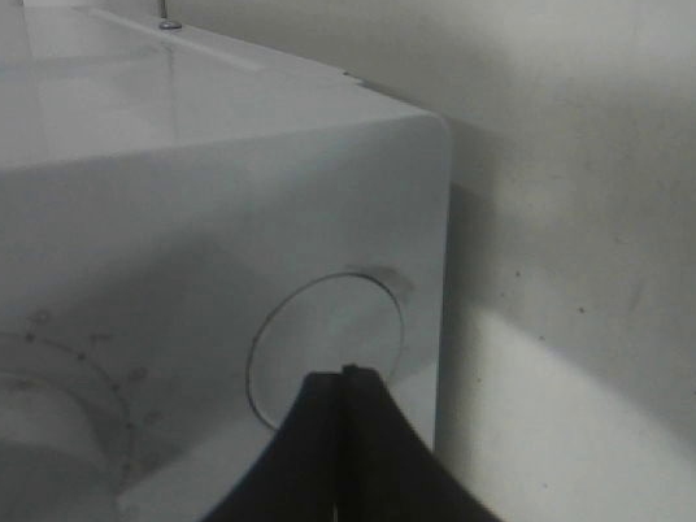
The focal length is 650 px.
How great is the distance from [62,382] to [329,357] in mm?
48

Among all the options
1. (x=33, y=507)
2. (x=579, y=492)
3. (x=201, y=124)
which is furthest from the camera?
(x=579, y=492)

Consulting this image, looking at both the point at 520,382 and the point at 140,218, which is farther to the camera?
the point at 520,382

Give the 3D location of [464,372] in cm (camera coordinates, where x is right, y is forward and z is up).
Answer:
(2.9, 16.6, -2.8)

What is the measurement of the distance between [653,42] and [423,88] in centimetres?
6.2

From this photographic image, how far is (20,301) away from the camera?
0.309ft

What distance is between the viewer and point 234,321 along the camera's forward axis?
0.113m

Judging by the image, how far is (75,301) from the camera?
0.098 meters

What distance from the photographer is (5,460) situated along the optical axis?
85 millimetres

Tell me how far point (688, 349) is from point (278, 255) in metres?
0.070

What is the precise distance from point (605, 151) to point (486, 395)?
2.72 inches

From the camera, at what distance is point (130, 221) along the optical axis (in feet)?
0.324

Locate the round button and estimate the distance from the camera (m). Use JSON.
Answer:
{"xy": [312, 333], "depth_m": 0.123}

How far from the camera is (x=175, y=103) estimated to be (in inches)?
4.99

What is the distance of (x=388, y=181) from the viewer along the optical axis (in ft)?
0.396

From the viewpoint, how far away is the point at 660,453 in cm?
11.9

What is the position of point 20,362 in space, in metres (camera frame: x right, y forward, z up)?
(-0.049, 0.097, -0.015)
